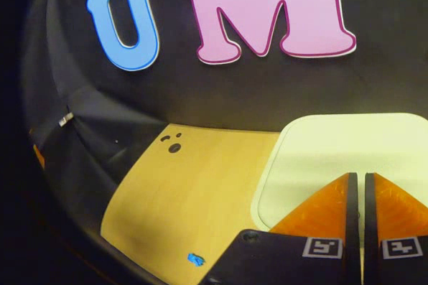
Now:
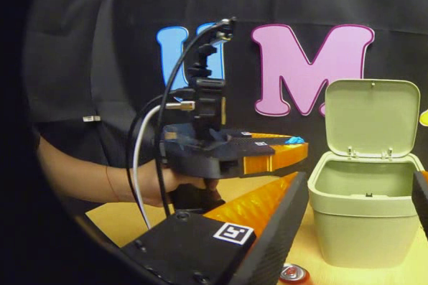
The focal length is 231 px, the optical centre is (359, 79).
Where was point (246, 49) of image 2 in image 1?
out of view
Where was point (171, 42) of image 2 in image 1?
[100, 6]
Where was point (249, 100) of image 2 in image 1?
[189, 49]
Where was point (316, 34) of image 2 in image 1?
out of view
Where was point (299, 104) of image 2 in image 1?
[251, 42]
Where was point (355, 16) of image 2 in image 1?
out of view
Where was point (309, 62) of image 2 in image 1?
out of view
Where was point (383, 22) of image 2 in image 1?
out of view
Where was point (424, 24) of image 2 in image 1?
out of view
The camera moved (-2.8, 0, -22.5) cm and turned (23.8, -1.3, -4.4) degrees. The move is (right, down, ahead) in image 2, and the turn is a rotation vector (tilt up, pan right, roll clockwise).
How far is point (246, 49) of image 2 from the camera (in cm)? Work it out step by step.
Match in image 1: out of view, so can't triangulate
Depth ~ 60.8 cm
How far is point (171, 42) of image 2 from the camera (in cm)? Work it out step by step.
Match in image 1: (100, 6)
Lens distortion: too large to triangulate
Depth ~ 57.3 cm
